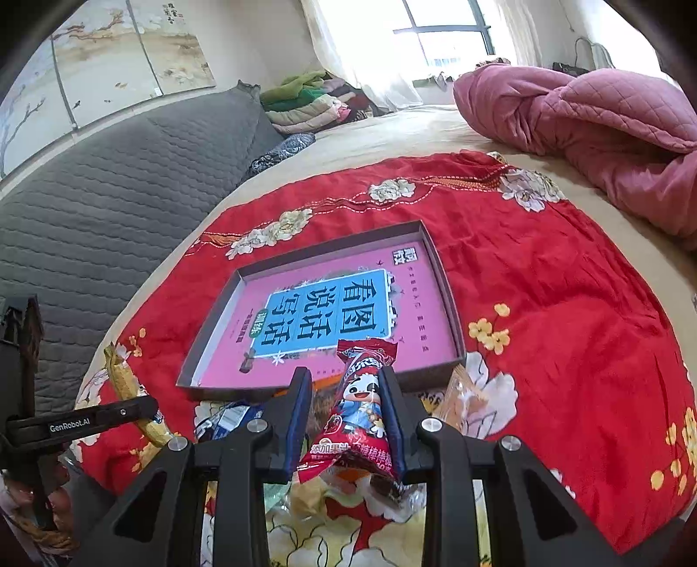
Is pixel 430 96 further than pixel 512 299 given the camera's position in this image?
Yes

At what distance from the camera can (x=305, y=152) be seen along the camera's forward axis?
44.41 inches

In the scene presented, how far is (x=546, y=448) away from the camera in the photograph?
124 millimetres

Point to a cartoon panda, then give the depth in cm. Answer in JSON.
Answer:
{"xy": [362, 410], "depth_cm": 9.5}

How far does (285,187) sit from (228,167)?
646mm

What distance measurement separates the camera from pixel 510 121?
0.453 m

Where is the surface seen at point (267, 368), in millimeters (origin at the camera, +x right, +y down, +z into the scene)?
(-84, 69, 275)

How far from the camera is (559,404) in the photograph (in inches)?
5.50

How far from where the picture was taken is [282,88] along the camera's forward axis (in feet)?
4.559

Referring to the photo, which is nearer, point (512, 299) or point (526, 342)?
point (526, 342)

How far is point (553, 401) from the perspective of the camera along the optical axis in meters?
0.143

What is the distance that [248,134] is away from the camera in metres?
1.243

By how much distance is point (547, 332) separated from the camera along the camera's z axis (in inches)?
7.62

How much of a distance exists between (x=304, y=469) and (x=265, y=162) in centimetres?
136.0

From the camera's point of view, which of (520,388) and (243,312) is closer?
(520,388)

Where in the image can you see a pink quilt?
[601, 131]

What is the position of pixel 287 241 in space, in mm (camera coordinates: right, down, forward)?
(-107, -116, 474)

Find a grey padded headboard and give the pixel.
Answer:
(109, 183)

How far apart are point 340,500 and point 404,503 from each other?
44 millimetres

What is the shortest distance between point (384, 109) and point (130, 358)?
263.6cm

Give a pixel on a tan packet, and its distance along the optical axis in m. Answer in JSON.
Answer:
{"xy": [464, 399], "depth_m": 0.164}
